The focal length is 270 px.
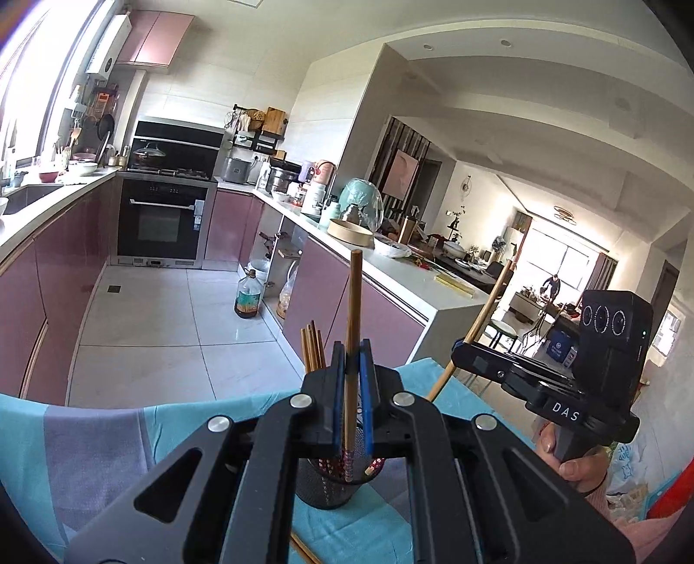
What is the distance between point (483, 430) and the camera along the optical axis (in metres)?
0.062

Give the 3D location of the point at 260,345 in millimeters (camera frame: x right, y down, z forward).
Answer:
(-569, 418, 1586)

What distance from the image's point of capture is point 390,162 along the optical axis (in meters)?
3.597

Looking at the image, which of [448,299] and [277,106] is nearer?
[448,299]

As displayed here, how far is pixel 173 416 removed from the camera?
26.6 cm

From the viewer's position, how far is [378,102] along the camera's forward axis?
165.2cm

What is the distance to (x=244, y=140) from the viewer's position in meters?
2.309

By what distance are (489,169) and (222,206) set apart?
165.47 inches

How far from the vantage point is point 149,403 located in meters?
0.857

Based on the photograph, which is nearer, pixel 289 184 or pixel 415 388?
pixel 415 388

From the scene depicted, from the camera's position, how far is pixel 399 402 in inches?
2.97

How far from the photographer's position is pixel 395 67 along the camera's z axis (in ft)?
5.075

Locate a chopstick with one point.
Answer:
(354, 313)

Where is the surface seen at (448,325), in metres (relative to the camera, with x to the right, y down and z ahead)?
(0.340, 0.159, 0.871)

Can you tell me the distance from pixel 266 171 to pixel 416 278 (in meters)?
1.749

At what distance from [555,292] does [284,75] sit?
19.455 feet

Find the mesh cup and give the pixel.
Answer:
[330, 486]

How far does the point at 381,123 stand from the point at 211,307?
1850mm

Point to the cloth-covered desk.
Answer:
(87, 456)

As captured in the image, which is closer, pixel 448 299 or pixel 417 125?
pixel 448 299
